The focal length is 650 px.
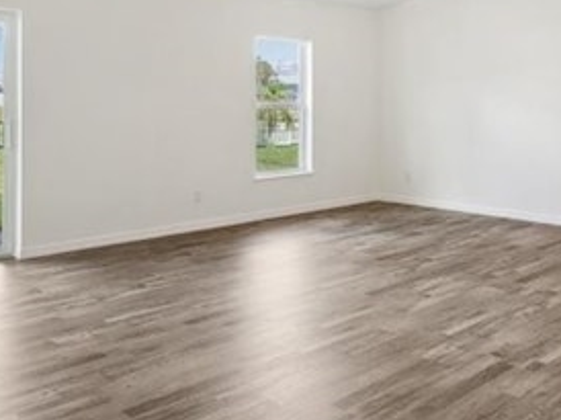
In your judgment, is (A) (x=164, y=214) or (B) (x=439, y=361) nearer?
(B) (x=439, y=361)

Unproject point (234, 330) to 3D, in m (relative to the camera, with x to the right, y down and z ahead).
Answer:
(-0.28, 0.71, 4.15)

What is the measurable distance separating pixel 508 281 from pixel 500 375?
1872mm

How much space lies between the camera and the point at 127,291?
195 inches

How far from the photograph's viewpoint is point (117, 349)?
12.7ft

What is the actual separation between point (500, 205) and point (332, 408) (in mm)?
5466

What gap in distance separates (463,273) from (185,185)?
3055 millimetres

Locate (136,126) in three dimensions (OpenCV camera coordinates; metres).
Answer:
(-1.44, -0.86, 6.49)

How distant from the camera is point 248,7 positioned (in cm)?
728

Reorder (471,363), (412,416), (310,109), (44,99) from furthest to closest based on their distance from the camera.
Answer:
(310,109)
(44,99)
(471,363)
(412,416)

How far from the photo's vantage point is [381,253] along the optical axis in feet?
20.2

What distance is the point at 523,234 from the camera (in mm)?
6931

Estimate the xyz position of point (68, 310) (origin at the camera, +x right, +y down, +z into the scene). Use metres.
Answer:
(-1.42, 0.64, 4.54)

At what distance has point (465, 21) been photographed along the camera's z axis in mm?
7907

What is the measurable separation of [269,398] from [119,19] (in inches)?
169

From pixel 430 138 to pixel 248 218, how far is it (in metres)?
2.69

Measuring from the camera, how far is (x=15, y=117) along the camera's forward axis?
226 inches

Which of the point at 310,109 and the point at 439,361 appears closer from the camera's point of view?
the point at 439,361

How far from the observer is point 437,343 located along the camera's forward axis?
3931mm

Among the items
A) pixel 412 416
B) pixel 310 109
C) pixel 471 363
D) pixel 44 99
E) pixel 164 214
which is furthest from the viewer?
pixel 310 109

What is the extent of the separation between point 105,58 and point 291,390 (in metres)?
4.06

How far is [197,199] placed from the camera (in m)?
7.17

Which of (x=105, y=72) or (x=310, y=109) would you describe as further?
(x=310, y=109)
